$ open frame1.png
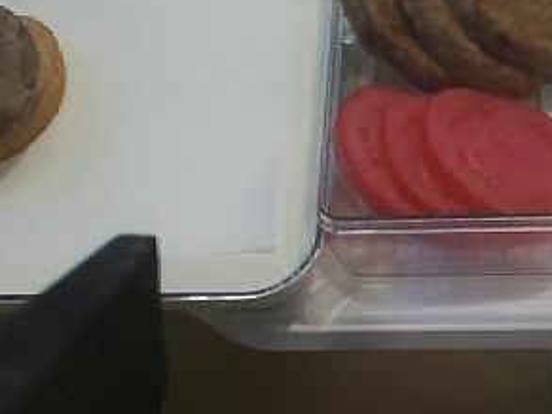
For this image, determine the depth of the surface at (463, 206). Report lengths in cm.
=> 35.4 centimetres
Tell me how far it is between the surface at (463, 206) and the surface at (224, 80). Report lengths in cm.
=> 15.8 centimetres
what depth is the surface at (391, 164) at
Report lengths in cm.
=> 36.1 centimetres
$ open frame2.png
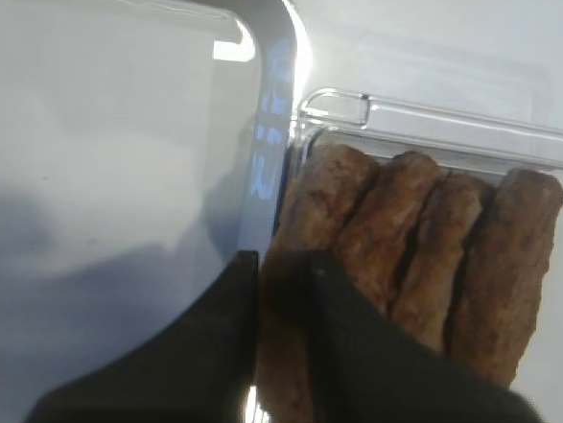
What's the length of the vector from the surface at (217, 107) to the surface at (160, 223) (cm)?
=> 4.9 centimetres
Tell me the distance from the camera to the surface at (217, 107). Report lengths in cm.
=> 17.7 centimetres
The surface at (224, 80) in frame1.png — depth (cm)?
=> 46.0 centimetres
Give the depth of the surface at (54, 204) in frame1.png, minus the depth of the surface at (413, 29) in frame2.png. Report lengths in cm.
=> 24.2 centimetres
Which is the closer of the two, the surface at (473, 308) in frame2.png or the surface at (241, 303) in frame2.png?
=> The surface at (241, 303) in frame2.png
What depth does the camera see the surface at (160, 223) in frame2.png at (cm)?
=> 17.9 centimetres
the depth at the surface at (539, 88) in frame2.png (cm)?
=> 21.0 centimetres
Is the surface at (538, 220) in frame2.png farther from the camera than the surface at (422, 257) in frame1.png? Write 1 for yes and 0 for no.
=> 0
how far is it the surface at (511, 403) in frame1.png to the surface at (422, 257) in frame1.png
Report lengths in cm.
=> 90.2 centimetres
